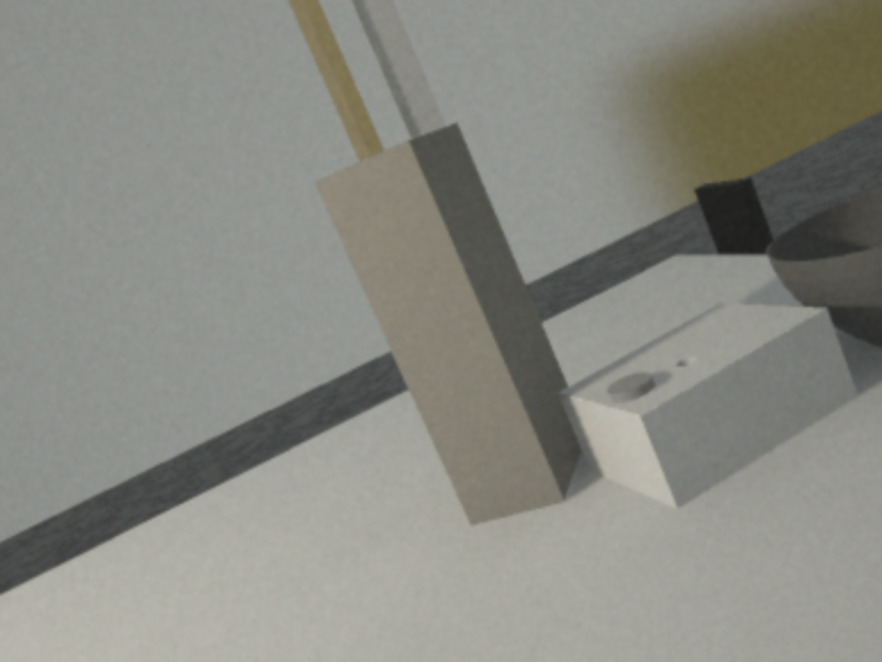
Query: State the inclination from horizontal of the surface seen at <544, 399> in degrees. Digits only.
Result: 90
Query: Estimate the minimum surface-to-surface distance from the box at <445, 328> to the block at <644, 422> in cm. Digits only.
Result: 1.3
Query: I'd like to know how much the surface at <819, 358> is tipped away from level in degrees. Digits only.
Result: 90
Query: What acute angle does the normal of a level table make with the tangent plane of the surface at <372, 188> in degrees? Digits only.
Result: 0
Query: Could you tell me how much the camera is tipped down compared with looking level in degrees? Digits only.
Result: 11
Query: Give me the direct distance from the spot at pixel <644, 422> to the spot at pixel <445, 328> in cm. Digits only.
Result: 14.0
